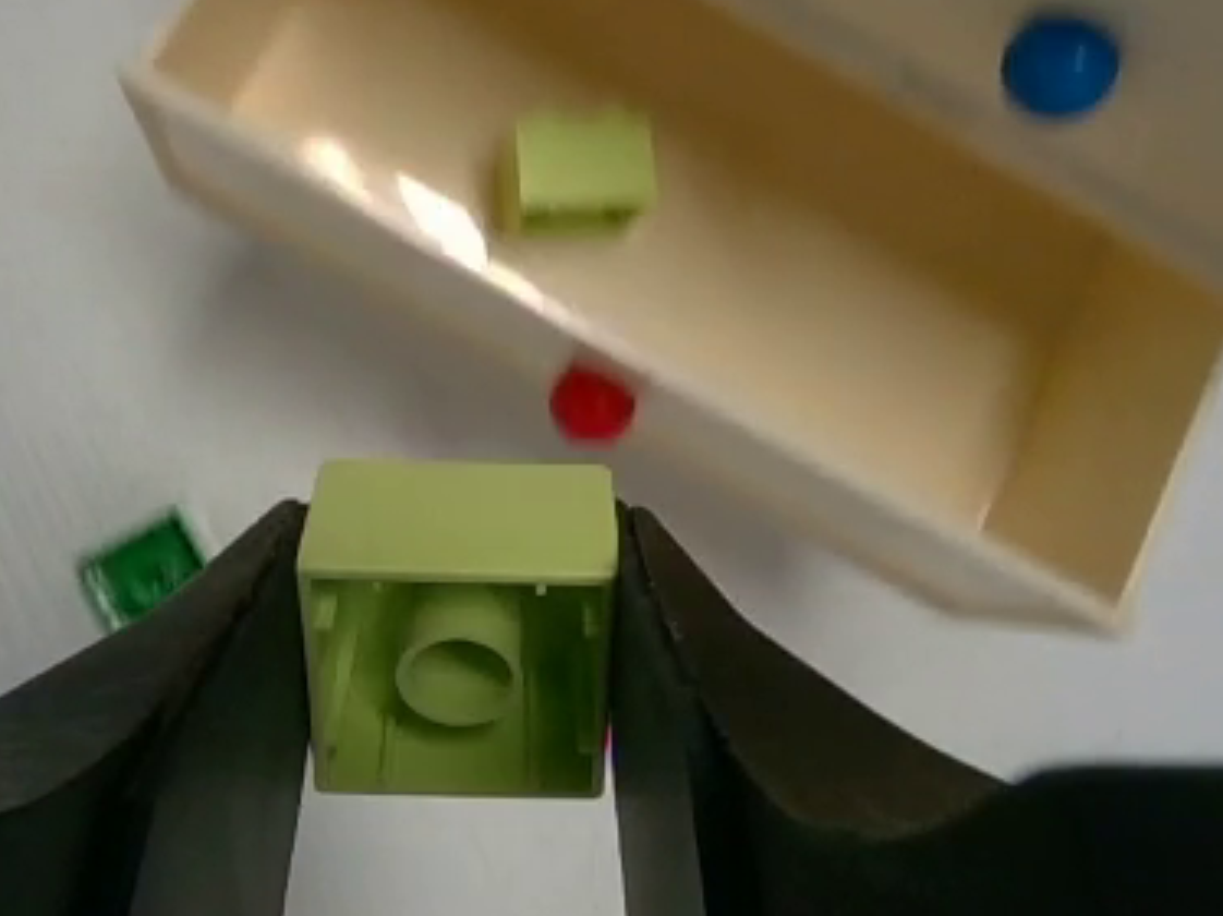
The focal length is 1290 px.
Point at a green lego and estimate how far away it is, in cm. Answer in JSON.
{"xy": [459, 583], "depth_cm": 13.3}
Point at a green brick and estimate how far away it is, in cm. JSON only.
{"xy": [132, 577], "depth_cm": 35.6}
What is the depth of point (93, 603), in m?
0.373
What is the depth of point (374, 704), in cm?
13.8
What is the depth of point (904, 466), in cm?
32.6
